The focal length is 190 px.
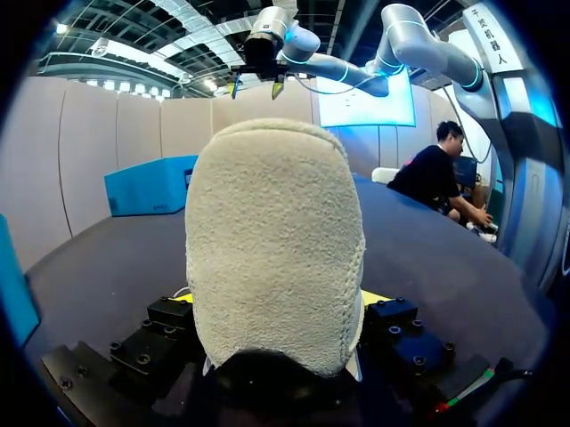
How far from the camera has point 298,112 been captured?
6.834 feet

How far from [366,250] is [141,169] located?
0.527 metres

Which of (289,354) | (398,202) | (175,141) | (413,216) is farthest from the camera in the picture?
(175,141)

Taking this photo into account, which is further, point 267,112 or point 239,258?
point 267,112

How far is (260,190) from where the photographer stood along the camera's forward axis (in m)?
0.045

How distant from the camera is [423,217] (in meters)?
0.312

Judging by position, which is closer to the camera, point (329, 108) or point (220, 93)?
point (329, 108)

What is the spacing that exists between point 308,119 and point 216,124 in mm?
1387

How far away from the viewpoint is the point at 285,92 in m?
2.032

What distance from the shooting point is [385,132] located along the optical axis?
5.804 ft

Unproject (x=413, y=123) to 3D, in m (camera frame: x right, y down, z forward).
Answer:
(1.161, -0.843, 1.221)

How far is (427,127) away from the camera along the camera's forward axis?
164.9 cm

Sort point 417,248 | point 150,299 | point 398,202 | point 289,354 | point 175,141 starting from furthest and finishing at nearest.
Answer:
point 175,141, point 398,202, point 417,248, point 150,299, point 289,354

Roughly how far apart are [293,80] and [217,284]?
8.509ft

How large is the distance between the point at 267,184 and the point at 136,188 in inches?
21.02

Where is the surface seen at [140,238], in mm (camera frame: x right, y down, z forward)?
(-266, 39, 275)

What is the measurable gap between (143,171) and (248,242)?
1.641 ft

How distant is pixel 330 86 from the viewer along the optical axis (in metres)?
1.644

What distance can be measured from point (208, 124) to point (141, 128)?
1.073 metres

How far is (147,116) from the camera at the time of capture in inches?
65.53

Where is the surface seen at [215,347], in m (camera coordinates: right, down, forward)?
(-0.021, 0.041, 0.046)

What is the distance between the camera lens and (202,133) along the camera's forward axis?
241.1 cm

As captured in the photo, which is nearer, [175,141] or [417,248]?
[417,248]
